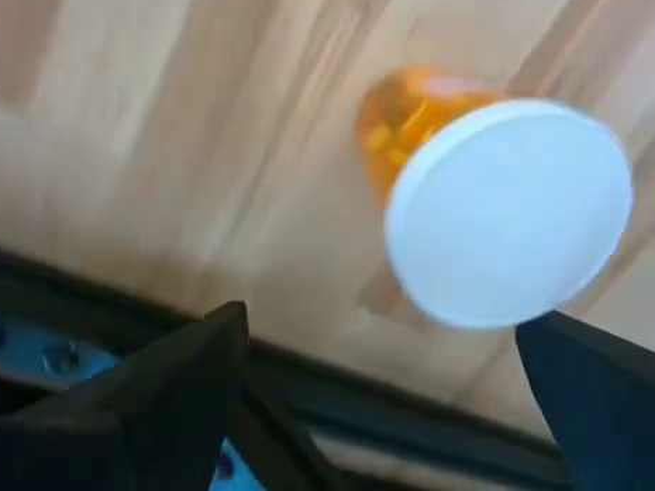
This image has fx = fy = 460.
(1) If you tore the picture into two strips with a vertical tear separating the upright orange medicine bottle seen at <404, 114> from the white cap seen at <510, 211>, which strip would the white cap seen at <510, 211> be on, the right or left strip?
Solution: Right
(2) Tap the white cap seen at <510, 211> on its left side, camera view. Does the white cap seen at <510, 211> end up farther or closer, relative to the upright orange medicine bottle seen at <404, 114>?
Solution: Farther
